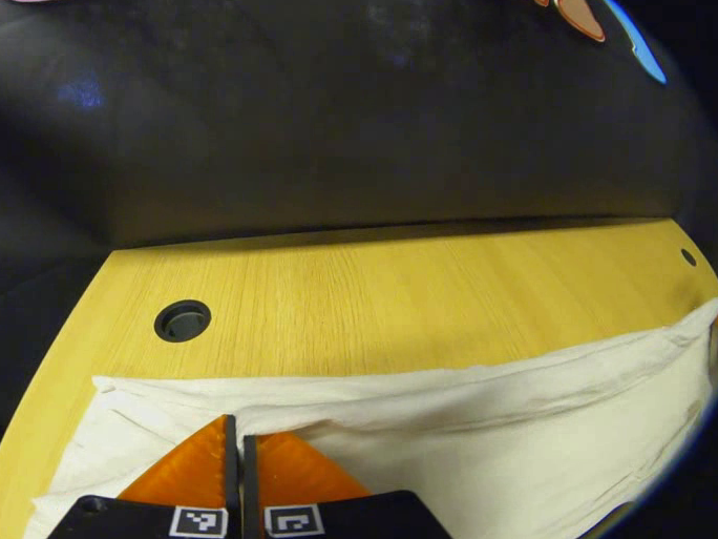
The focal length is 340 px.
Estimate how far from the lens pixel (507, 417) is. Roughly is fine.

About 20 cm.

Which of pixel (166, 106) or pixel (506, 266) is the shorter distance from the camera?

Pixel (166, 106) is closer.

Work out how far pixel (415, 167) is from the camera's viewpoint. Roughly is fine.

29 cm from the camera.

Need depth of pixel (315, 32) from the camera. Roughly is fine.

Approximately 17 cm.

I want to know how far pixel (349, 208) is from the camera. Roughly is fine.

Roughly 33 cm from the viewpoint.

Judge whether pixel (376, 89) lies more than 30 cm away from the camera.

no

